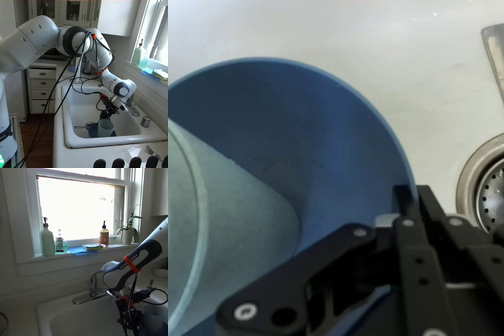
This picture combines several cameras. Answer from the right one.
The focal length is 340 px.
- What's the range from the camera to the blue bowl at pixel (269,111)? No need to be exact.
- 8 in.
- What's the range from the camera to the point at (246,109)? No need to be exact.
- 8 in.
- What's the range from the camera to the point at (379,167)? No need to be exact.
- 8 in.
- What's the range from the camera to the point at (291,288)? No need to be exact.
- 4 in.
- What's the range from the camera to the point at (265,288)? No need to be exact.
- 4 in.
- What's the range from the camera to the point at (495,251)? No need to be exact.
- 4 in.
